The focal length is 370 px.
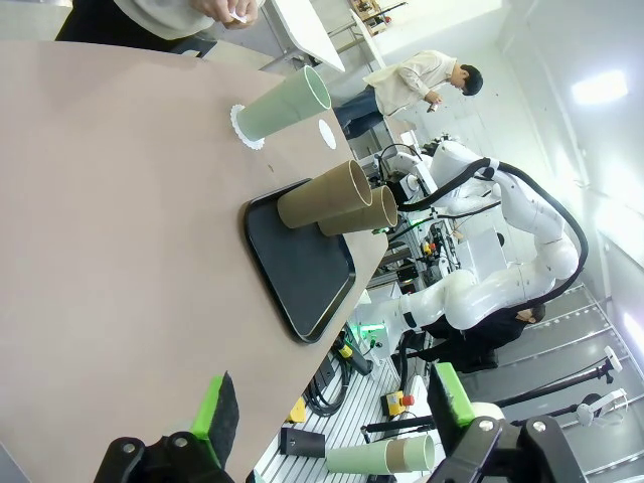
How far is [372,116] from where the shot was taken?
2.820 metres

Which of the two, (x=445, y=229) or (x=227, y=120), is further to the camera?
(x=445, y=229)

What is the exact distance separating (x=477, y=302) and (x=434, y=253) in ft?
5.670

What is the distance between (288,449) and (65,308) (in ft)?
1.804

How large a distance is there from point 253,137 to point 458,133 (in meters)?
5.282

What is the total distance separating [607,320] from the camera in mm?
3327

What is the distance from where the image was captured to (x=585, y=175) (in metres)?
3.282

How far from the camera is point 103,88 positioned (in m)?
0.376

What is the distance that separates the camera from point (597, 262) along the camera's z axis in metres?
3.681

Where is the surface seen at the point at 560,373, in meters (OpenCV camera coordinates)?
(2.641, 1.431, 3.202)

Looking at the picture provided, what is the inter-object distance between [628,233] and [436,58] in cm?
251.3

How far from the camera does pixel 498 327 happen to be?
8.828 feet

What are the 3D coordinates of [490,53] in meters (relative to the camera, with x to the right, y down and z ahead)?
(2.508, -2.797, 4.454)

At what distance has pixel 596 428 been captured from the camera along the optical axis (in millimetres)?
2341

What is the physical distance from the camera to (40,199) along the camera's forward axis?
0.277m

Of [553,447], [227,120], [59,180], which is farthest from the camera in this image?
[227,120]

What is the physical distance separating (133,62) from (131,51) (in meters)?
0.020

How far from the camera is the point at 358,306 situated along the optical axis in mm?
1186

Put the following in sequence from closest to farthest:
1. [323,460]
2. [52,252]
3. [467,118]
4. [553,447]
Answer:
[553,447]
[52,252]
[323,460]
[467,118]

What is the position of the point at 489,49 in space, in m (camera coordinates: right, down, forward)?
(2.488, -2.850, 4.426)

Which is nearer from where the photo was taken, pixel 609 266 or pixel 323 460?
pixel 323 460

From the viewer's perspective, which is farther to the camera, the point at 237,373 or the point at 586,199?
the point at 586,199

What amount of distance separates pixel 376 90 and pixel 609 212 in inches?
109.37
